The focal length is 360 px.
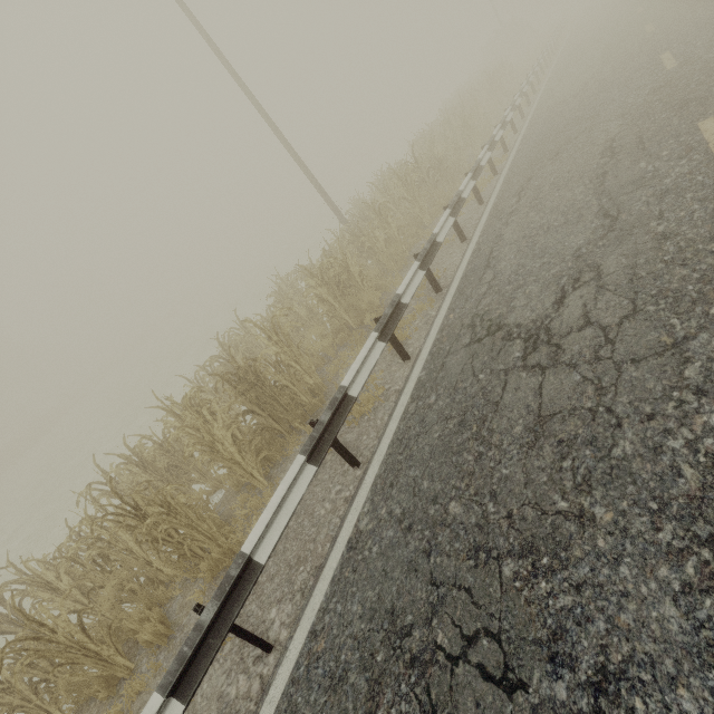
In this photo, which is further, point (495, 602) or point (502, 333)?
point (502, 333)

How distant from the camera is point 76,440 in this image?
26.5 meters

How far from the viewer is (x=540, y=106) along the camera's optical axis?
1330cm

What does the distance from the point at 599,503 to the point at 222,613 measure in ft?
10.0

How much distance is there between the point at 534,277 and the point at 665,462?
10.6 ft

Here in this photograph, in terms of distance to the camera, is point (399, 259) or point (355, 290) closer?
point (355, 290)

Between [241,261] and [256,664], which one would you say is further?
[241,261]

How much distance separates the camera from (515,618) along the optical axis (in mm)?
2266

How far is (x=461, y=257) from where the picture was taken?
7.59 m

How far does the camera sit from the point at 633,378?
2.98 meters

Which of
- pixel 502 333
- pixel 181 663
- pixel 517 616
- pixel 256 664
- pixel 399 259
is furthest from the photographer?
pixel 399 259

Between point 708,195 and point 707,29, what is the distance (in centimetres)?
830

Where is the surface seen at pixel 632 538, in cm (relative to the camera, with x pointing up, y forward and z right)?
(-112, 221, 170)

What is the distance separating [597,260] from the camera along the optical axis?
4.42 meters

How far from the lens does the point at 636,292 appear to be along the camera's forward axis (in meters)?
3.65

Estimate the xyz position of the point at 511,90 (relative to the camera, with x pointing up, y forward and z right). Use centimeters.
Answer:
(1449, 1944, 841)

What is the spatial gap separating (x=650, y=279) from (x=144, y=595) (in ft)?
23.3

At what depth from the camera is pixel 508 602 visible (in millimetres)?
2355

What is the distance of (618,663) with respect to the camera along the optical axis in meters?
1.86

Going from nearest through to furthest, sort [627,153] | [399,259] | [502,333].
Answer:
[502,333]
[627,153]
[399,259]

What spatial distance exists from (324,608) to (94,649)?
3092 millimetres
